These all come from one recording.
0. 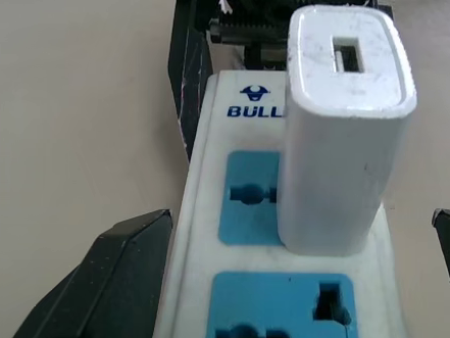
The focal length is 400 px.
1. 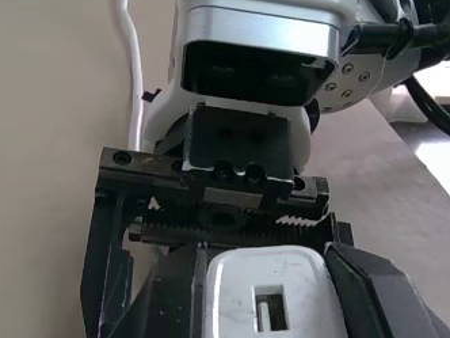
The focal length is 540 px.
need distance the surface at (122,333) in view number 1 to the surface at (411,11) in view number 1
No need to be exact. 21 cm
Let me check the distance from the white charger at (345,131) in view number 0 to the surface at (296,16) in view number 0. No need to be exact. 4 cm
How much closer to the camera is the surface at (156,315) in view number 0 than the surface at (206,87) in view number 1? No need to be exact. 6 cm
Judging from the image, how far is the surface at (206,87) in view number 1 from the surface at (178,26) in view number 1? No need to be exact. 2 cm
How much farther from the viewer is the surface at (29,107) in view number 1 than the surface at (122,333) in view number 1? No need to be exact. 26 cm
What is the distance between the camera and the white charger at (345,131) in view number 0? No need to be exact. 7 cm
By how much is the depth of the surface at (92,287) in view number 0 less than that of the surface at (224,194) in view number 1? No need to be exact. 11 cm
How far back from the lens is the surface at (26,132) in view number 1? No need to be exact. 31 cm
